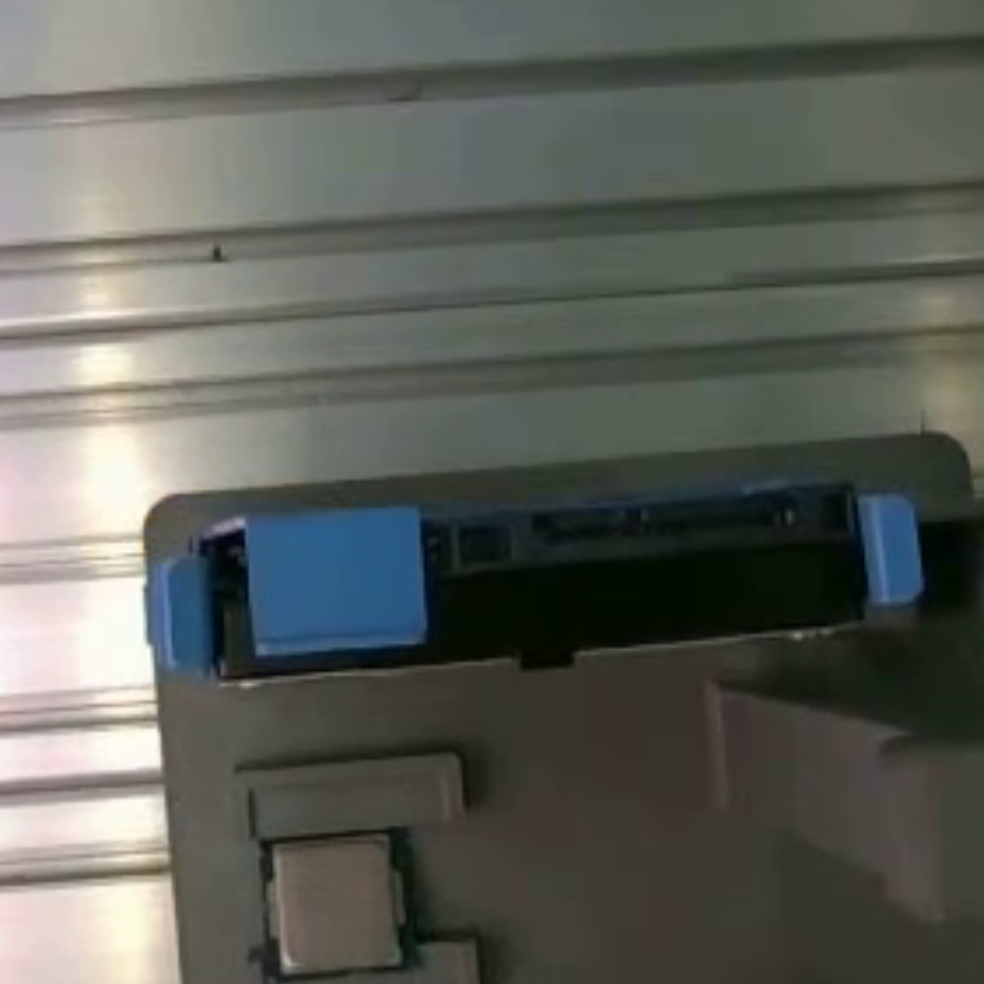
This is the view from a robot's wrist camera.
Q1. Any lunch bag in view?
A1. nope

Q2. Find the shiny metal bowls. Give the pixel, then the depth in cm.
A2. I can't see the shiny metal bowls here.

